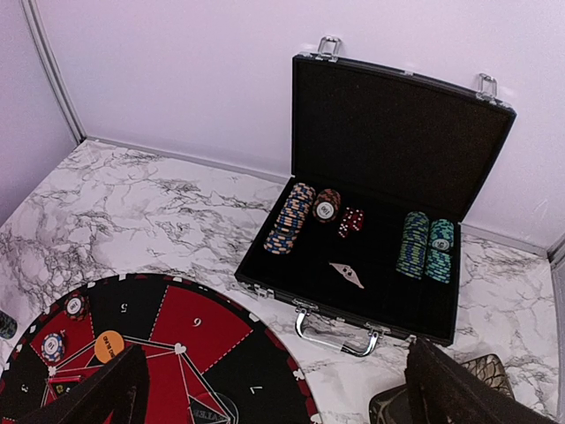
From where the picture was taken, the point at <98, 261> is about 44.9 cm away.
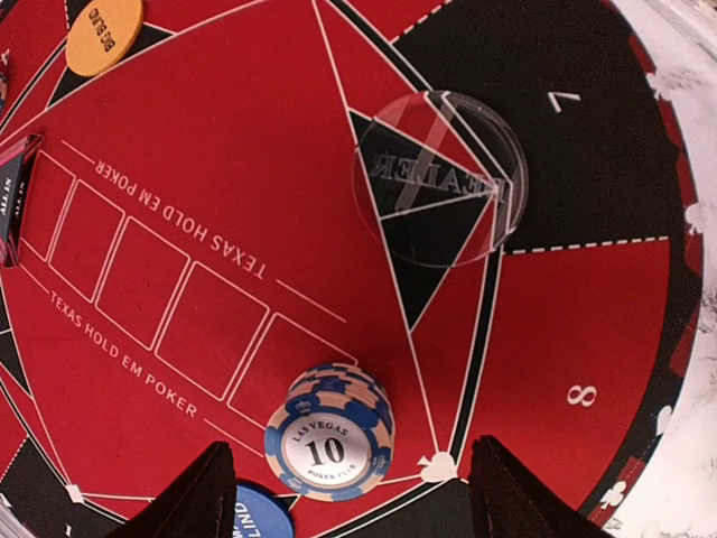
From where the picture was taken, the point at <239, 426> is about 14.4 cm away.
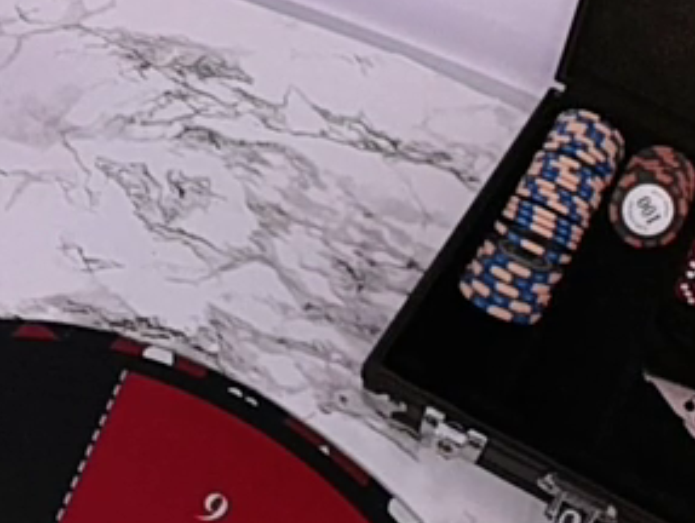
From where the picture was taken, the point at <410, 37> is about 51.3 cm away.
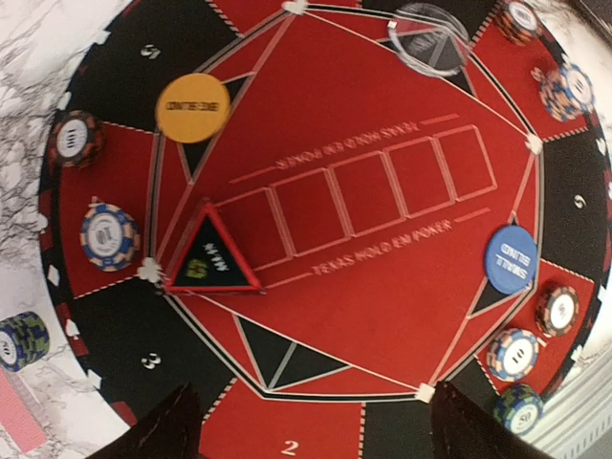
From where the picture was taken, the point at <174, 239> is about 19.2 cm away.
